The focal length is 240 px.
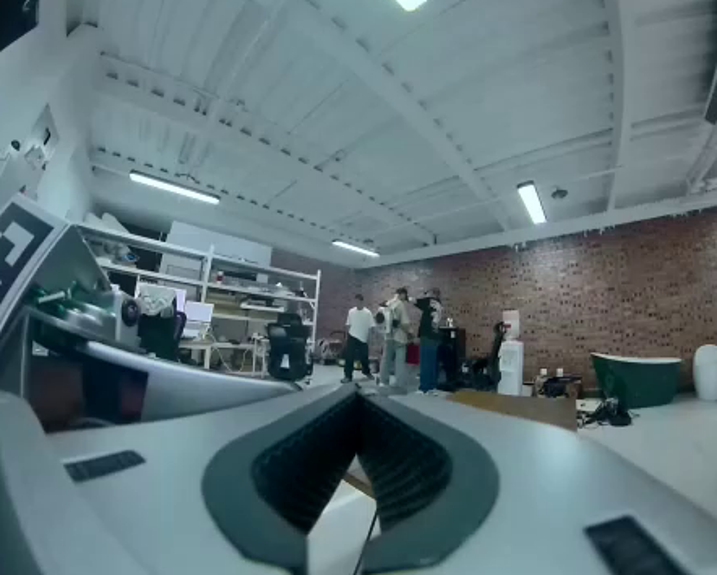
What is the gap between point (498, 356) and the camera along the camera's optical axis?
3.06m

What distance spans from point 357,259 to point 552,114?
181.00 inches

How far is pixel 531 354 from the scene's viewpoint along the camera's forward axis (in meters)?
3.12

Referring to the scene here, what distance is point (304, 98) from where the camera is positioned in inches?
65.64

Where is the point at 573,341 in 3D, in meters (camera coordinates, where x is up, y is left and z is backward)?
(-0.809, -2.944, -2.725)

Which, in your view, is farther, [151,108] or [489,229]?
[489,229]

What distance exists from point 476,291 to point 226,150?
4173 millimetres

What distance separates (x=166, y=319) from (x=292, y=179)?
223.5 cm

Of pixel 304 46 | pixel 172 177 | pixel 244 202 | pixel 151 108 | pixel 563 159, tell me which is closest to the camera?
pixel 304 46

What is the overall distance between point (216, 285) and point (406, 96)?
3.19 meters

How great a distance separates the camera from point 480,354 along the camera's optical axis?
3.68 m

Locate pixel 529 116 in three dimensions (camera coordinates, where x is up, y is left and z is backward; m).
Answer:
(1.462, -1.513, -1.576)

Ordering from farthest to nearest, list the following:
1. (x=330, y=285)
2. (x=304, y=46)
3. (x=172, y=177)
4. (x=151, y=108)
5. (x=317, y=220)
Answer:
(x=330, y=285) > (x=317, y=220) > (x=172, y=177) > (x=151, y=108) > (x=304, y=46)

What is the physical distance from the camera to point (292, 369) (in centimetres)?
269.7

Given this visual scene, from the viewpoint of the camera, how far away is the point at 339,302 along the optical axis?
6187 mm

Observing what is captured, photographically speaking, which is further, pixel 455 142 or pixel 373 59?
pixel 455 142

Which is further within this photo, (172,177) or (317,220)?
(317,220)

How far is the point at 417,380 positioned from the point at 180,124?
178.25 inches

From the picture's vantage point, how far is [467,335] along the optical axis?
153.69 inches

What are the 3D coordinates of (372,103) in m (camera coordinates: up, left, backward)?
(1.527, -0.118, -1.707)

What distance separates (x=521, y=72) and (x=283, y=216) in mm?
3830

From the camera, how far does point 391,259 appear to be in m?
5.29

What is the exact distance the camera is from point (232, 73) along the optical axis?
1186 mm
